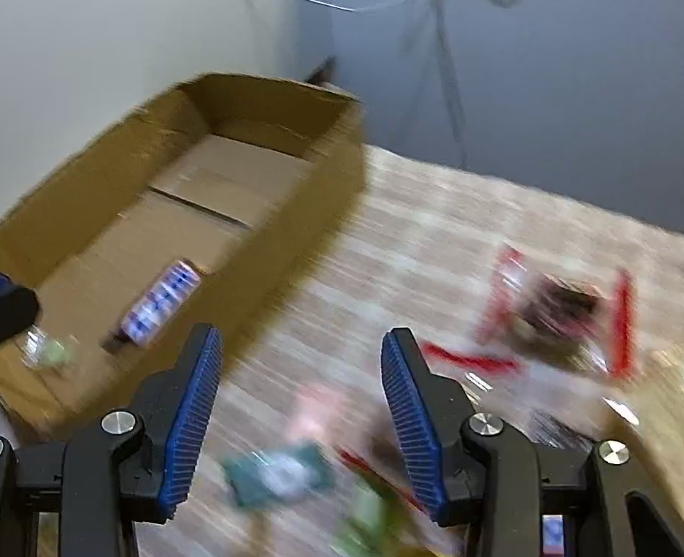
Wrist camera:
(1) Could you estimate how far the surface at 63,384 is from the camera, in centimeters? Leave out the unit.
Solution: 22.3
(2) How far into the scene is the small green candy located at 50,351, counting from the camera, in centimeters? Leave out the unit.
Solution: 22.1
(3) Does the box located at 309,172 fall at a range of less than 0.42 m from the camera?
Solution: yes
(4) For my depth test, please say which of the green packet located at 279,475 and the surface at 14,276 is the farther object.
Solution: surface at 14,276
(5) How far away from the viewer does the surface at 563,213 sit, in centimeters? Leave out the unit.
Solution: 27.5
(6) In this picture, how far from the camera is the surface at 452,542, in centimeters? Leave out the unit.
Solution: 16.8
